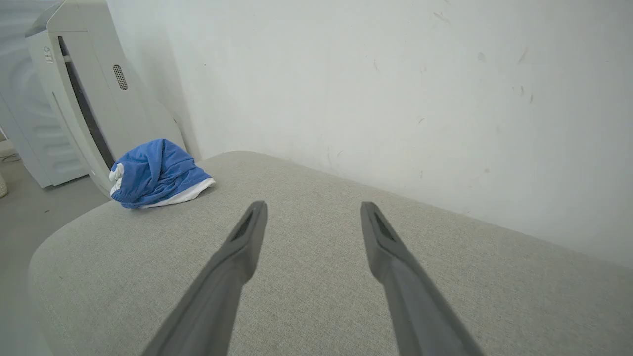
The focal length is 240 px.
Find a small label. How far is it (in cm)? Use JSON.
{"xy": [47, 50], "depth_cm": 69.3}
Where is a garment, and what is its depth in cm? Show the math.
Position in the image: (157, 176)
Endpoints: (154, 140), (165, 205)
Apparent size = √((165 - 154)² + (205 - 140)²) = 66 px
Actual size ≈ 12.3 cm
Distance from the camera = focal length · actual size / apparent size = 240 · 12.3 / 66 = 44.7 cm
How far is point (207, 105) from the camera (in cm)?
98.3
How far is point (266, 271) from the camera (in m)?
0.310
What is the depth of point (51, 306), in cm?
29.9
